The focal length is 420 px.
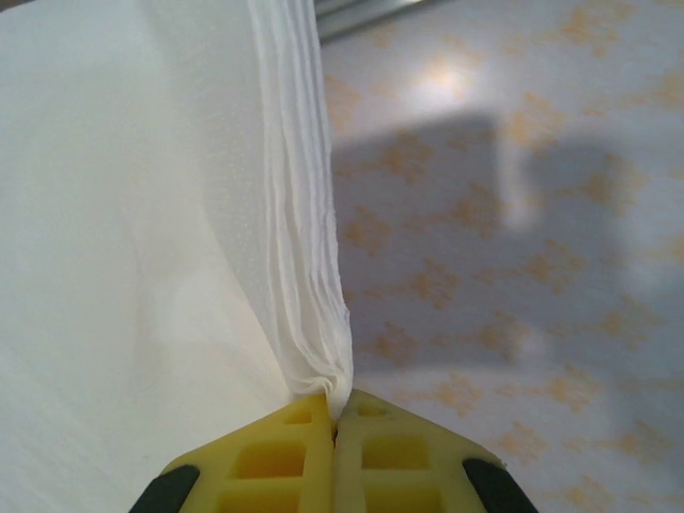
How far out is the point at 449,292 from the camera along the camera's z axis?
1.535ft

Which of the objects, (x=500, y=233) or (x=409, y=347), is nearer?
(x=500, y=233)

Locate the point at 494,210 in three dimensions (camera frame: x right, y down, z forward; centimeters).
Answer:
(16.1, -4.9, 42.8)

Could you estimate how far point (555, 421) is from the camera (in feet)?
1.552

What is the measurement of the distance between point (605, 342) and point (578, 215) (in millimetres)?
139

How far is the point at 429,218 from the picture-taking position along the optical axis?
45.1 centimetres

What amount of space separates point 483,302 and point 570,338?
95mm

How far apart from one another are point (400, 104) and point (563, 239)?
8.39 inches

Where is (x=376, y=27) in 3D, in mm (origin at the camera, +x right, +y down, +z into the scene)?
(39, -227, 412)

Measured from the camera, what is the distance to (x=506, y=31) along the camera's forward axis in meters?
0.380

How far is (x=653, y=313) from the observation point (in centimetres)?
41.1

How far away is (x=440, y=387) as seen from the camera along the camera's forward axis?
50.5cm

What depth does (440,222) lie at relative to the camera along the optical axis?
44.9 centimetres

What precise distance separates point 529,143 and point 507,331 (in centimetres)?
20.0

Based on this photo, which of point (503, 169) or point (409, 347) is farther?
point (409, 347)

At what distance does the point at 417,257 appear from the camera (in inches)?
18.41

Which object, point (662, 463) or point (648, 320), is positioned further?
point (662, 463)

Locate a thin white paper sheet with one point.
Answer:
(161,268)
